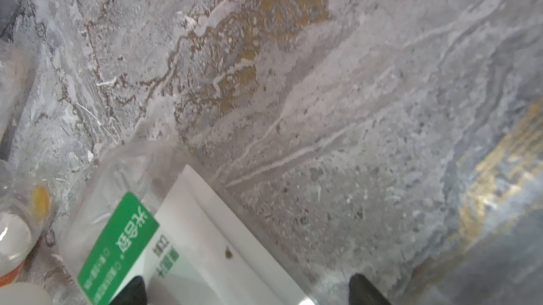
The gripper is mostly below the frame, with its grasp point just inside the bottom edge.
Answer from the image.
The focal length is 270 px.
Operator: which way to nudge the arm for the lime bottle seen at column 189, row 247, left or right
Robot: left
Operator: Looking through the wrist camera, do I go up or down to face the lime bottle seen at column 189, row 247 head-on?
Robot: up
